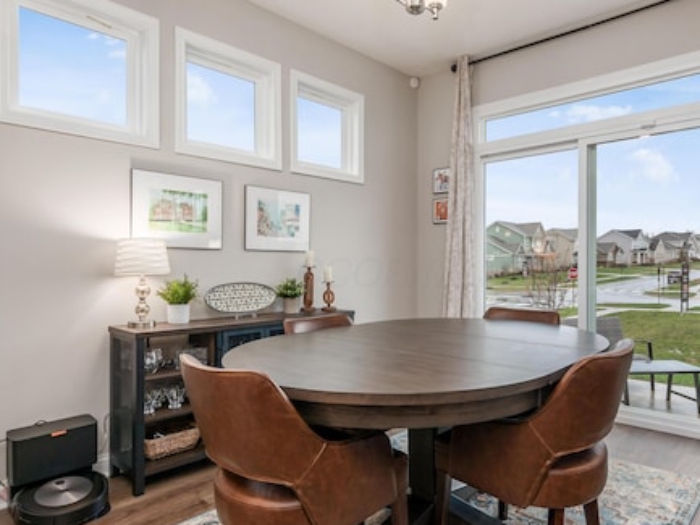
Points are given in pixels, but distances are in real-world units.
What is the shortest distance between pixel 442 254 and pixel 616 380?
118 inches

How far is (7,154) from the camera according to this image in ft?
8.08

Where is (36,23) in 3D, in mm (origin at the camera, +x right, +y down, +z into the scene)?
(-1577, -1216, 2665)

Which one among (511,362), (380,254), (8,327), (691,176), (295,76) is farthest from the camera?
(380,254)

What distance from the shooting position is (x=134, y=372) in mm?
2472

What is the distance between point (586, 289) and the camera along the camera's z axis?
3478 millimetres

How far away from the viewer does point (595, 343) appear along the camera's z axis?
6.20 ft

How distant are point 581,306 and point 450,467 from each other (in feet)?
7.77

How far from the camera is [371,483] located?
138 cm

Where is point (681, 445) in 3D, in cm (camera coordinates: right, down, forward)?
(207, 114, 277)

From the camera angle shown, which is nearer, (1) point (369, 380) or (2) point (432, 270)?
(1) point (369, 380)

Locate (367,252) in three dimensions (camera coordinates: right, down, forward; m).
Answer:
(0.17, -0.08, 4.13)

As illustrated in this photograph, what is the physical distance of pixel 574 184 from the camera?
357 centimetres

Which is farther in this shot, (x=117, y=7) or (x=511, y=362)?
(x=117, y=7)

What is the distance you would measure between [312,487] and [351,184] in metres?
3.01

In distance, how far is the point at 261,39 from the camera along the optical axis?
11.3 feet

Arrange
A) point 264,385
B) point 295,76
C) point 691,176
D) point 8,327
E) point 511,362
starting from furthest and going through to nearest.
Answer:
point 295,76, point 691,176, point 8,327, point 511,362, point 264,385

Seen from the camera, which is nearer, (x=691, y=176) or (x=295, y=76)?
(x=691, y=176)

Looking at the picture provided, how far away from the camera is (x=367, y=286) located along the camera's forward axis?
413 cm

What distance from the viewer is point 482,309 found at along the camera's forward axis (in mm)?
4151

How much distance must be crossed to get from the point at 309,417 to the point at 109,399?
73.7 inches

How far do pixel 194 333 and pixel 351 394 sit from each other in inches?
66.2

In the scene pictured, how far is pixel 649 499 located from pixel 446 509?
3.74 feet
